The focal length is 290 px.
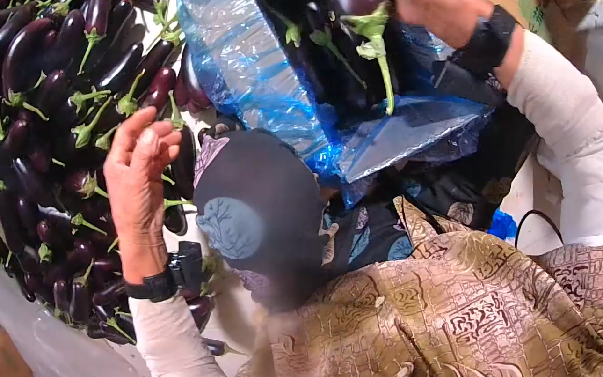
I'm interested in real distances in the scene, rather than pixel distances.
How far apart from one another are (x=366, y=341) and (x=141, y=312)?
0.253 meters

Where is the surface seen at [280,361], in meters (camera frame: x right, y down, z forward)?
(-0.016, 0.179, 0.257)

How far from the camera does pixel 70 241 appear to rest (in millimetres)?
628

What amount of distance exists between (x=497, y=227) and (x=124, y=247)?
856 millimetres

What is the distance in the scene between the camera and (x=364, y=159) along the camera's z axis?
0.286 meters

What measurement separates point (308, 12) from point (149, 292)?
1.439ft

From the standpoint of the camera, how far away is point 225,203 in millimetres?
201

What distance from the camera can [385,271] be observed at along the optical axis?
0.319 m

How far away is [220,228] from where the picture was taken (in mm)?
204

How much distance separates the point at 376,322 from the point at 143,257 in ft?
0.817

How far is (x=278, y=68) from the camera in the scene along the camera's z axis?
308 mm

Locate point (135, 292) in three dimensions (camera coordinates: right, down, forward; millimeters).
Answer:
(-189, 127, 279)

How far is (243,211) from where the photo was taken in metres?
0.203

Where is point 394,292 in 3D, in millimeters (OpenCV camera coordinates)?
(101, 112, 284)

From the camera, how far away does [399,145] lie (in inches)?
10.67

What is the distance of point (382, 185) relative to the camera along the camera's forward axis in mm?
455
